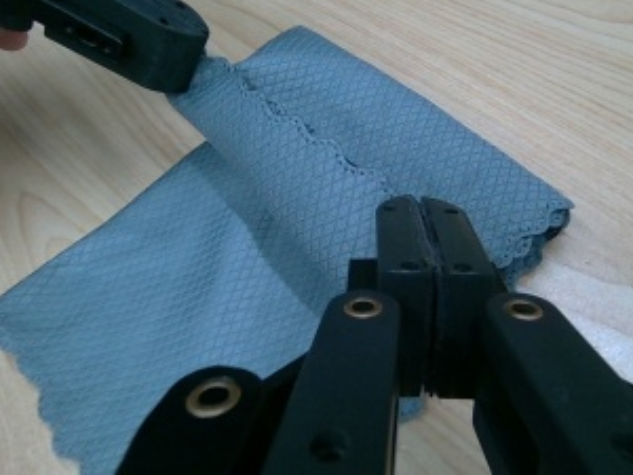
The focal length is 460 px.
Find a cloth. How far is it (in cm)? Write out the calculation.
Location: (195, 288)
Endpoints: (1, 341), (455, 121)
Span in the image = sqrt((455 - 1)^2 + (341 - 121)^2) = 504 px
Physical span ≈ 15.7 cm
Distance from the camera = focal length * physical span / span in the image = 460 * 15.7 / 504 = 14.3 cm
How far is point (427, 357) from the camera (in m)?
0.08
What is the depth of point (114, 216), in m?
0.17
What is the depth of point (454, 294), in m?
0.07
